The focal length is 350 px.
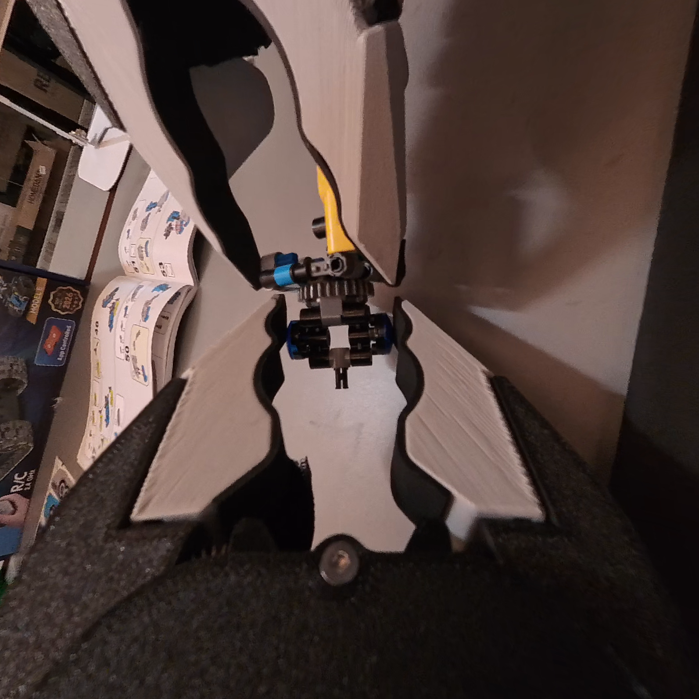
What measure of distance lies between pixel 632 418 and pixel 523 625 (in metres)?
0.082

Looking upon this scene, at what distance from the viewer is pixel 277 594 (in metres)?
0.050

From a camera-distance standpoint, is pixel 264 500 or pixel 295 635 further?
pixel 264 500

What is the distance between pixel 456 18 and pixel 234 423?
0.687ft

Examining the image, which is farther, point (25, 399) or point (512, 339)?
point (25, 399)

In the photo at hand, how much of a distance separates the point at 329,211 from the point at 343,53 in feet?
0.154

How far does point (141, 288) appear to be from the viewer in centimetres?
28.4

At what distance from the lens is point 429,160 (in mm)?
162

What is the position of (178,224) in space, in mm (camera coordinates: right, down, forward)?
(-132, -97, 266)

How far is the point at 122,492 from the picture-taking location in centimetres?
6.6

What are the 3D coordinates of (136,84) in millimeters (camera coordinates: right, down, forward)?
(-58, -72, 92)

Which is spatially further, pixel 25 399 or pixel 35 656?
pixel 25 399

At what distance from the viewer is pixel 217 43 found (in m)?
0.102

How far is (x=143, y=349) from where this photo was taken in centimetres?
25.4

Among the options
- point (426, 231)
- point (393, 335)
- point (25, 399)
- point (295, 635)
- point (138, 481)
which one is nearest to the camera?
point (295, 635)

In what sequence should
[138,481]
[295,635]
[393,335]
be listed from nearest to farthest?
[295,635] → [138,481] → [393,335]

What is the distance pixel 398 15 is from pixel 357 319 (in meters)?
0.081

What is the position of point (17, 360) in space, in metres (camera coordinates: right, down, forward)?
(-0.341, 0.010, 0.359)

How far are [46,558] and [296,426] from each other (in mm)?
135

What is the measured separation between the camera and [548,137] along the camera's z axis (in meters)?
0.133

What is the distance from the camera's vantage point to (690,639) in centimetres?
8.4

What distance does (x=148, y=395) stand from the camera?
25.6cm

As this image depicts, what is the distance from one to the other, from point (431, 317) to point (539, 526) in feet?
0.331
